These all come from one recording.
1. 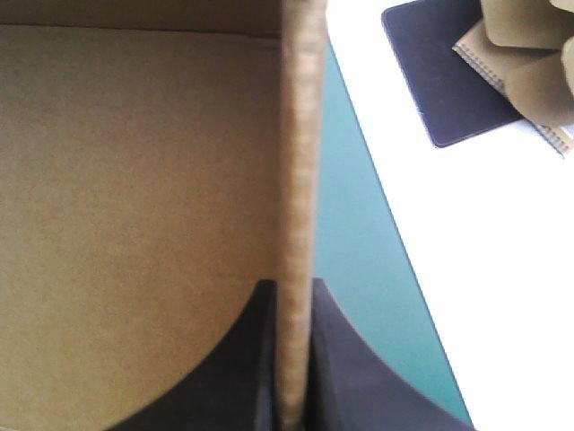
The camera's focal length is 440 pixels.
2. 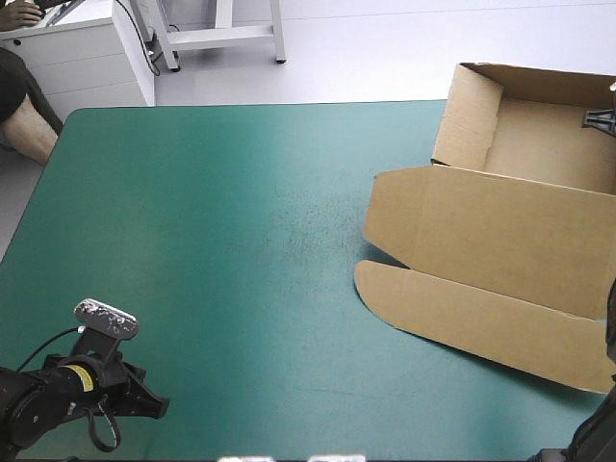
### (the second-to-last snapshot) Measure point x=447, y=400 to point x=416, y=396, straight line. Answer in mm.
297 mm

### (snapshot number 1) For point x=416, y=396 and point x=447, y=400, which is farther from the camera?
point x=447, y=400

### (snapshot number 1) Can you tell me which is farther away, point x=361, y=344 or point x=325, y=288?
point x=325, y=288

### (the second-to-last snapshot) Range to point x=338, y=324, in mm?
94 mm

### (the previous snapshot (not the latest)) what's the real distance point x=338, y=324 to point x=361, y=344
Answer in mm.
8 mm

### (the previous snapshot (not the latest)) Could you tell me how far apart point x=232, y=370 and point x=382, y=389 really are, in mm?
25 mm

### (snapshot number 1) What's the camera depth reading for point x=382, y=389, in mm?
71 mm

